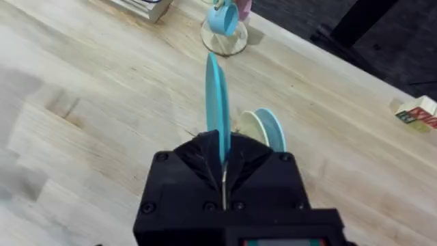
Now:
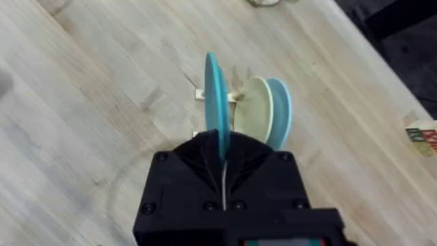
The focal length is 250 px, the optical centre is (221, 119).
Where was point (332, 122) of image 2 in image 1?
[328, 130]
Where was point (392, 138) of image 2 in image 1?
[388, 126]
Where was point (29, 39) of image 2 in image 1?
[49, 142]
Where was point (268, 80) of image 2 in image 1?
[256, 111]
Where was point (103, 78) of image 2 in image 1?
[117, 156]
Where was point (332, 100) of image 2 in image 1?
[319, 111]
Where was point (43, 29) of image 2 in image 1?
[58, 131]
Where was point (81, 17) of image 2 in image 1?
[87, 111]
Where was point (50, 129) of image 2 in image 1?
[82, 215]
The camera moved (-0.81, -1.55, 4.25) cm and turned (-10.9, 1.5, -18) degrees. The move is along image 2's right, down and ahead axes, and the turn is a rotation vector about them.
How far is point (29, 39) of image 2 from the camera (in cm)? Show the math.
Same point in image 1: (49, 142)
Lens distortion: small
Corrected for the turn = (49, 142) rotated by (10.9, -1.5, 18) degrees = (44, 37)
Shift in x = 44 - 29 = 15 px
Pixels from centre = 44 - 221 = -177 px
Depth = (focal length · move right - pixels from centre · move ahead) / shift = (250 · (-0.81) - (-177) · 4.25) / 15 = (-202.5 - (-752.25)) / 15 = 549.75 / 15 = 36.6 cm
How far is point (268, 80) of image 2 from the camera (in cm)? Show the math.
Same point in image 1: (256, 111)
Lens distortion: small
Corrected for the turn = (256, 111) rotated by (10.9, -1.5, 18) degrees = (258, 74)
Shift in x = 258 - 268 = -10 px
Pixels from centre = 258 - 221 = 37 px
Depth = (focal length · move right - pixels from centre · move ahead) / shift = (250 · (-0.81) - 37 · 4.25) / (-10) = (-202.5 - 157.25) / (-10) = -359.75 / (-10) = 36.0 cm
